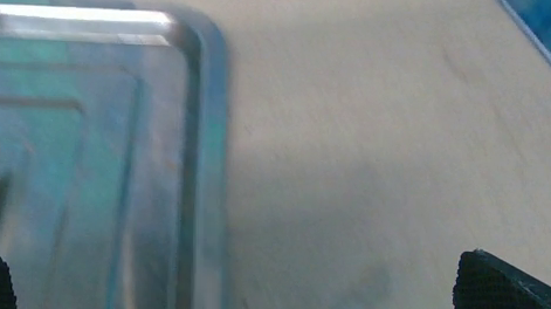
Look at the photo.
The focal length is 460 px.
Lateral offset, tool tip to the tray at (202, 136)?
=> left 1.4 cm
If the hand keeps moving straight where it points, how far until the fingertips are level with the tray at (202, 136)?
=> 11.4 cm
